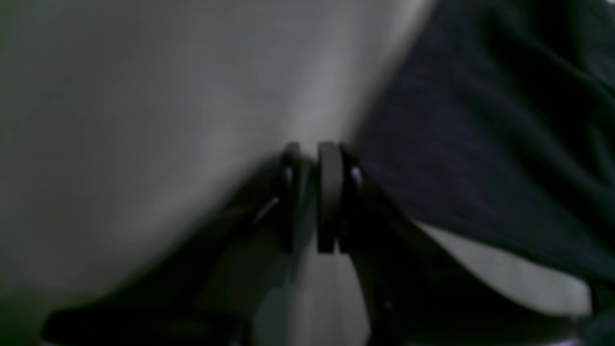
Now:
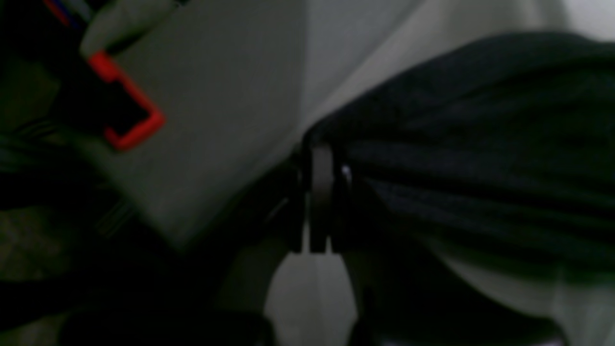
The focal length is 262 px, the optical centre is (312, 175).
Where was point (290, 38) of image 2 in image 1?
out of view
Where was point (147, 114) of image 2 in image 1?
moved
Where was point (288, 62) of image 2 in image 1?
out of view
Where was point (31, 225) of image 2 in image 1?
out of view
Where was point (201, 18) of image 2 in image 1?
out of view
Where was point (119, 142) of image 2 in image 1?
moved
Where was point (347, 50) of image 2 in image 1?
out of view
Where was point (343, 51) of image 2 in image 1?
out of view
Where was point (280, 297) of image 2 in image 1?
out of view
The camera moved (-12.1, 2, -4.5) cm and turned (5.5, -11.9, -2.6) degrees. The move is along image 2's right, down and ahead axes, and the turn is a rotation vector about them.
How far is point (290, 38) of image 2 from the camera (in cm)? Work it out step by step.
In image 1: out of view, so can't triangulate
Depth: about 16.6 cm
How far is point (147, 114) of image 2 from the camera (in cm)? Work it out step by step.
In image 1: it moved, so can't triangulate
Depth: about 14.4 cm
